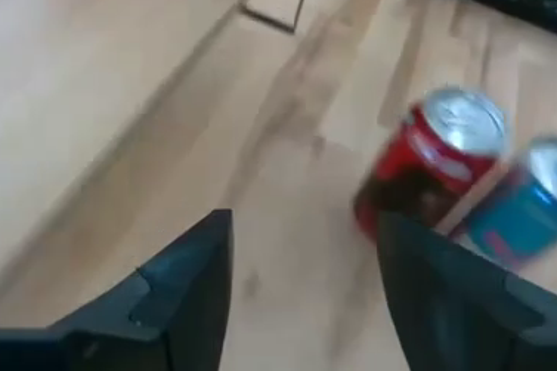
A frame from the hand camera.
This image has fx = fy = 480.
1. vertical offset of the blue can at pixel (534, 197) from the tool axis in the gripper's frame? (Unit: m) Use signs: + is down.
0.058
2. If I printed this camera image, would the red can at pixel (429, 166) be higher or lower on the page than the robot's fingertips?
higher
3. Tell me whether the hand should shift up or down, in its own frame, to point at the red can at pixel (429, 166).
down
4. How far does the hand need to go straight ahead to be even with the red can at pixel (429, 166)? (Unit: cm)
16.7
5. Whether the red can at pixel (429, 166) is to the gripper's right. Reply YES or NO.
YES
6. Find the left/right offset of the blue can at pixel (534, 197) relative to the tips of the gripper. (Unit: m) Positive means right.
0.136
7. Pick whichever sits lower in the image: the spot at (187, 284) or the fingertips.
the spot at (187, 284)
